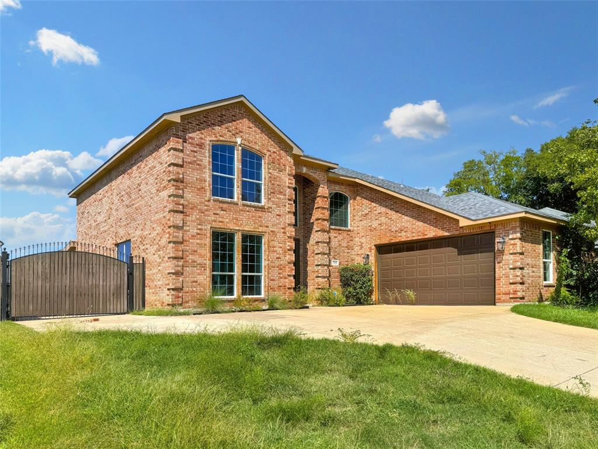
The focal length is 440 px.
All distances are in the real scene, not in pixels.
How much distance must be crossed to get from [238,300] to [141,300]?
3286 mm

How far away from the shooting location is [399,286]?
19.5 meters

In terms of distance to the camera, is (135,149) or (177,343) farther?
(135,149)

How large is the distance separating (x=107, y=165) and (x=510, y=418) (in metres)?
17.9

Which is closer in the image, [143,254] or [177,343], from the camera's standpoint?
[177,343]

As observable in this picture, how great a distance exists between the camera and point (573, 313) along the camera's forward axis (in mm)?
11820

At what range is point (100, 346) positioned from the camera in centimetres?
694

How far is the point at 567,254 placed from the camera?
57.8 feet

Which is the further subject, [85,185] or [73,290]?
[85,185]

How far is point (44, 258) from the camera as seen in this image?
13.2m

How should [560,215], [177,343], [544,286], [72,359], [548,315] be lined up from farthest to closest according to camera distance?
[560,215] > [544,286] > [548,315] > [177,343] > [72,359]

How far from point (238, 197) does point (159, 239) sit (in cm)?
308

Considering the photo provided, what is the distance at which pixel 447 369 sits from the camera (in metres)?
5.76

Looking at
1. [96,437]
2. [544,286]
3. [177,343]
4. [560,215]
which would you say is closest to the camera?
[96,437]

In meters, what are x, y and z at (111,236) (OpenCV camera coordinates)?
(-7.99, 0.51, 18.92)

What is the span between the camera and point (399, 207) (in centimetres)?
1948

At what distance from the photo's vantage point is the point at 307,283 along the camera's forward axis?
759 inches

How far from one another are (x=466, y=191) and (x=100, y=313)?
3433 cm

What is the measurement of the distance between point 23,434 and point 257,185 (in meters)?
13.1

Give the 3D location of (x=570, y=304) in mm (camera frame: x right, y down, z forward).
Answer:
(9093, 2672, 14906)

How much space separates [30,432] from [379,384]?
11.6ft

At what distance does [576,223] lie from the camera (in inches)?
619

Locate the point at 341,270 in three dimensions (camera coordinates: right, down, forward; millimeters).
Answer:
(1940, 2072, 20094)
